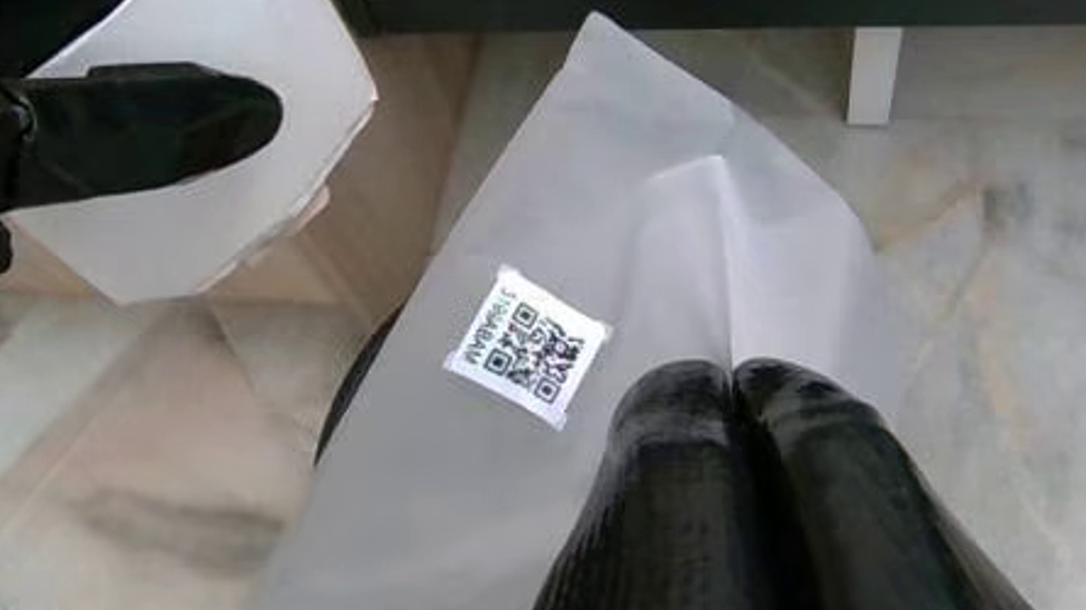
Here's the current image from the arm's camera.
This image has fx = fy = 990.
Is the QR label at pixel (533,347)'s width under 4 cm?
A: Yes B: No
A
what is distance of the QR label at pixel (533,347) to the camera
A: 7.1 cm B: 3.9 cm C: 12.8 cm
C
